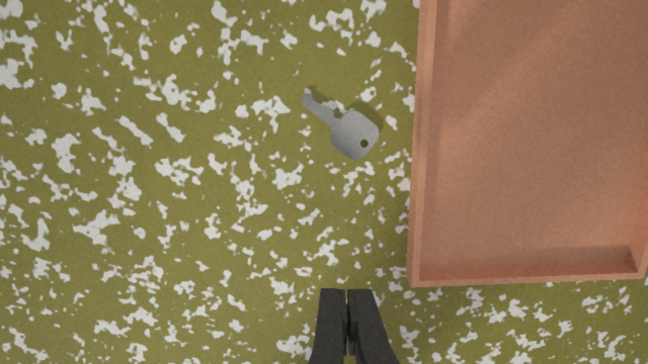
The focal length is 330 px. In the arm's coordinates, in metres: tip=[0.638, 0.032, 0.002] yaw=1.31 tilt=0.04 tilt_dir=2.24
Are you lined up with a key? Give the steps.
Key: pixel (345, 128)
Going straight down, the gripper lands at: (337, 244)
Error right in the picture ≈ 0.003 m
Error up in the picture ≈ 0.064 m
Picture right, in the arm's axes = (cos(yaw), sin(yaw)) = (cos(1.31), sin(1.31)) = (0.258, 0.966)
Picture up, in the arm's axes = (-sin(yaw), cos(yaw)) = (-0.966, 0.258)
Move = error right * picture right + error up * picture up = 0.003 * (0.258, 0.966) + 0.064 * (-0.966, 0.258) = (-0.061, 0.019) m
Goal = tip + move = (0.638, 0.032) + (-0.061, 0.019) = (0.577, 0.051) m
Length of the move = sqrt((-0.061)^2 + 0.019^2) = 0.064 m
Lined up (within 0.02 m)? 0.064 >= 0.02, so no
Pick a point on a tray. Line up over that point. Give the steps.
Tray: pixel (530, 143)
Going straight down, the gripper lands at: (337, 244)
Error right in the picture ≈ 0.093 m
Error up in the picture ≈ 0.058 m
Picture right, in the arm's axes = (cos(yaw), sin(yaw)) = (cos(1.31), sin(1.31)) = (0.258, 0.966)
Picture up, in the arm's axes = (-sin(yaw), cos(yaw)) = (-0.966, 0.258)
Move = error right * picture right + error up * picture up = 0.093 * (0.258, 0.966) + 0.058 * (-0.966, 0.258) = (-0.032, 0.105) m
Goal = tip + move = (0.638, 0.032) + (-0.032, 0.105) = (0.606, 0.137) m
Length of the move = sqrt((-0.032)^2 + 0.105^2) = 0.110 m
Lined up before moving (within 0.02 m)? 0.110 >= 0.02, so no
